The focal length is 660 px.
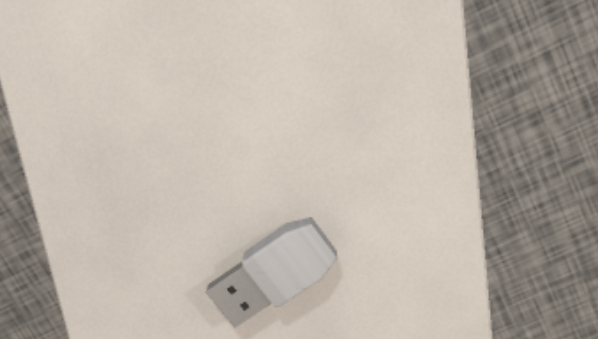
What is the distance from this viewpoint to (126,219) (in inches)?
6.38

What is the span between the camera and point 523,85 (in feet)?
0.770

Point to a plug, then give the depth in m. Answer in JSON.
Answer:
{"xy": [274, 271], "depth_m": 0.157}

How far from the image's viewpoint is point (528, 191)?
0.245m

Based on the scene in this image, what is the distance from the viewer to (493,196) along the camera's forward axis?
245mm

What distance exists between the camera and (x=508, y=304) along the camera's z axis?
0.257 metres

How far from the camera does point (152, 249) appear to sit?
6.46 inches

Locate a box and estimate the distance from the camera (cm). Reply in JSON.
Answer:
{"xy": [242, 145], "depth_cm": 15.7}

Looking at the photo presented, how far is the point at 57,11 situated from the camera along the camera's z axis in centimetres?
14.9

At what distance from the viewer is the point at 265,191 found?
6.30 inches
